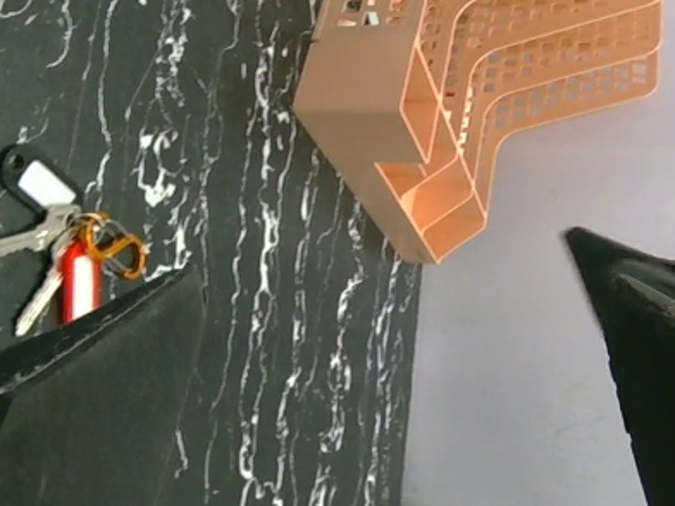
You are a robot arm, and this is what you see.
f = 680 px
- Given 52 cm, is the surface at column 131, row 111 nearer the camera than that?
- yes
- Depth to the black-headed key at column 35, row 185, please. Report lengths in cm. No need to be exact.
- 31 cm
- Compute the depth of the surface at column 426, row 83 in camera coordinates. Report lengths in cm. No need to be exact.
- 54 cm
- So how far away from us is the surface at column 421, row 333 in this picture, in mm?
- 885 mm
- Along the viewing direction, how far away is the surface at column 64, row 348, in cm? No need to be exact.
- 10 cm
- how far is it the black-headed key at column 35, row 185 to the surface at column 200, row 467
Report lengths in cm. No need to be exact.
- 22 cm
